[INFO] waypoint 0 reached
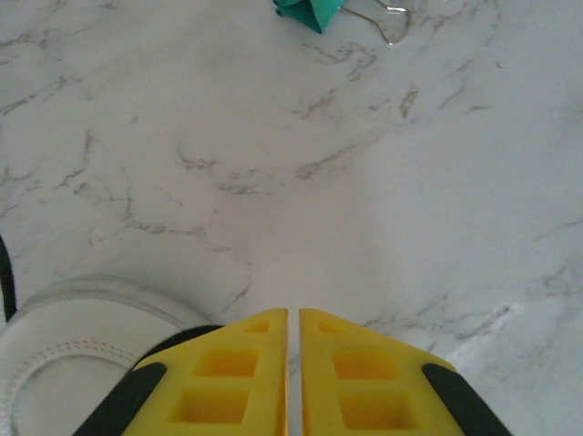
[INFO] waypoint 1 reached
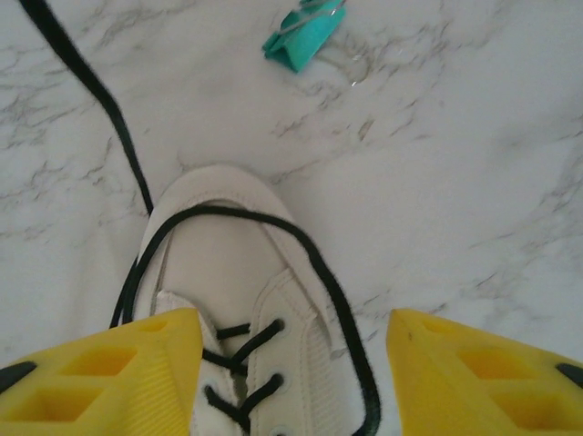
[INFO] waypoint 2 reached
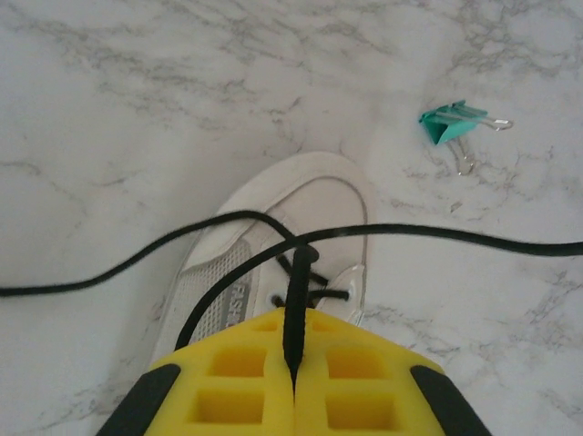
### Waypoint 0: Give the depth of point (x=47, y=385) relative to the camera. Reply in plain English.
Looking through the camera, point (x=47, y=385) is about 11.2 centimetres away.

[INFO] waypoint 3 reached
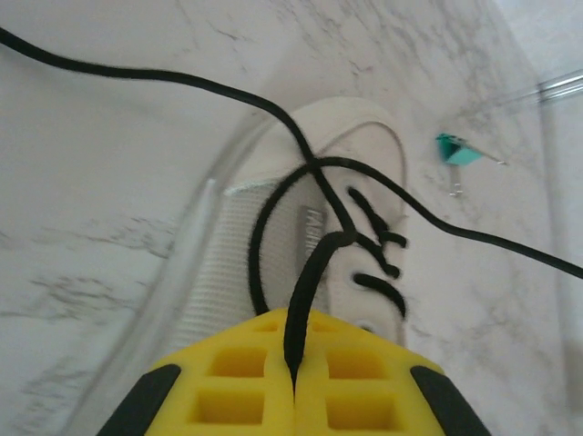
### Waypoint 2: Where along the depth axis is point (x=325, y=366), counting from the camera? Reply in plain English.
In camera coordinates, point (x=325, y=366) has a depth of 6.6 centimetres.

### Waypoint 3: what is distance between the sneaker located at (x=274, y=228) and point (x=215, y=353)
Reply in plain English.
The actual distance between the sneaker located at (x=274, y=228) and point (x=215, y=353) is close to 8.2 centimetres.

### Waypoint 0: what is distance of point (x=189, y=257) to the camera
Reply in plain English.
The range from the camera to point (x=189, y=257) is 16.0 centimetres.

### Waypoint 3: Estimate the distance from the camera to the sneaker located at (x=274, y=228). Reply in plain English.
The distance from the camera to the sneaker located at (x=274, y=228) comes out to 14.8 centimetres.

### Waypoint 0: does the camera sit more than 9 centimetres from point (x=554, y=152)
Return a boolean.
true

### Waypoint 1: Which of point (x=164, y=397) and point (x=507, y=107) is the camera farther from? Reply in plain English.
Ranking point (x=164, y=397) and point (x=507, y=107) by depth, the farther comes out as point (x=507, y=107).

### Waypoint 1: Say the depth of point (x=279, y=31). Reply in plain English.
The z-distance from the camera to point (x=279, y=31) is 20.9 centimetres.

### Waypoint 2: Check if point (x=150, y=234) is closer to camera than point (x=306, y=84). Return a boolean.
true

